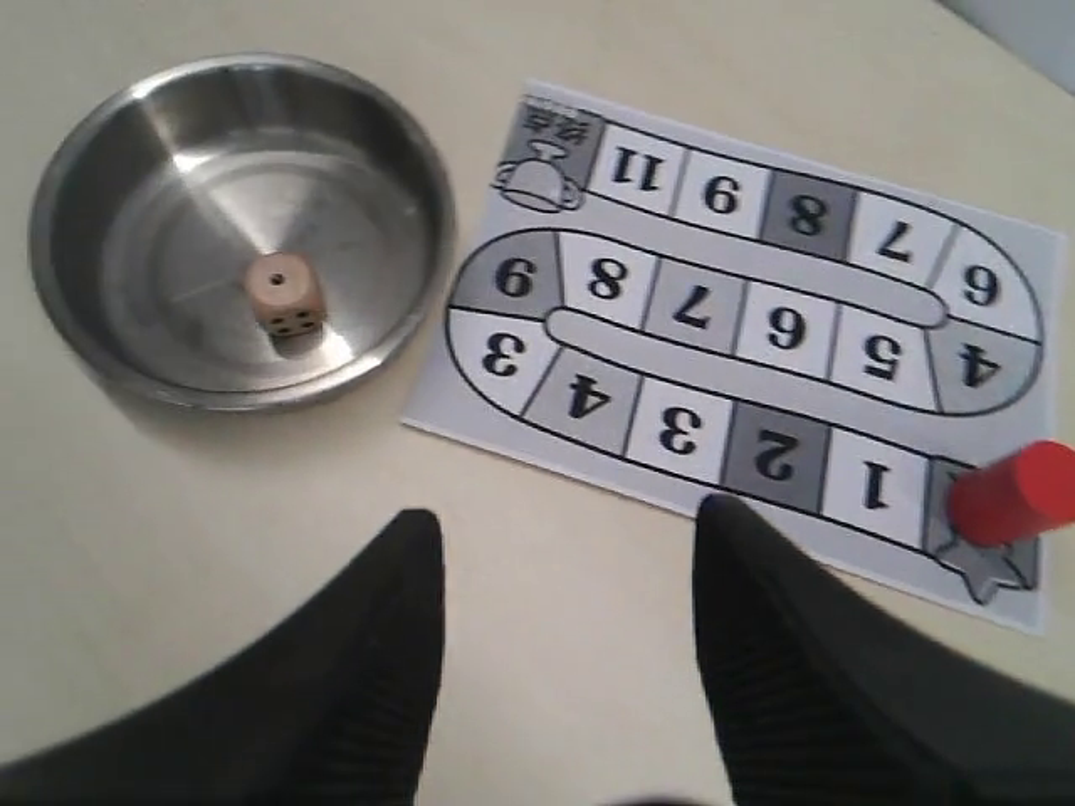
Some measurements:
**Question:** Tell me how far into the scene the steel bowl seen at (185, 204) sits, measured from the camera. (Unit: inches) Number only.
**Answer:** 16.0

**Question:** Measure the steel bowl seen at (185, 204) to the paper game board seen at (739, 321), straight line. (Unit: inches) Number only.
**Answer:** 11.0

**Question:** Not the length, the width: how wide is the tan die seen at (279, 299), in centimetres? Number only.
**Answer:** 3.0

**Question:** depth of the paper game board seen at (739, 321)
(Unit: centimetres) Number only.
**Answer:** 41.3

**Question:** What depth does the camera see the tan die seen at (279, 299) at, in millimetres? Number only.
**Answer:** 361

